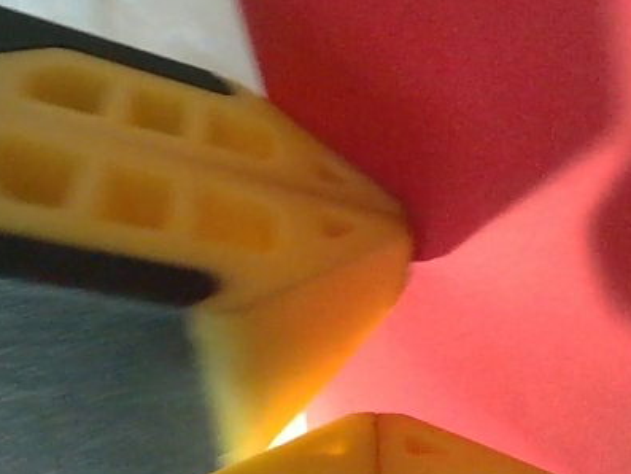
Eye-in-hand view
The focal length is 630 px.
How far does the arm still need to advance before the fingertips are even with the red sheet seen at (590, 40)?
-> 0.6 centimeters
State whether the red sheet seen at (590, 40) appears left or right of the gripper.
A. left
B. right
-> B
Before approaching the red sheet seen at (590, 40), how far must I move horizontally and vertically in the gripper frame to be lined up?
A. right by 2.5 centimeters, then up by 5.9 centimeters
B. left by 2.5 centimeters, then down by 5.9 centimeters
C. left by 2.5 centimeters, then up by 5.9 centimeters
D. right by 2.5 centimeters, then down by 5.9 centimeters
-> A
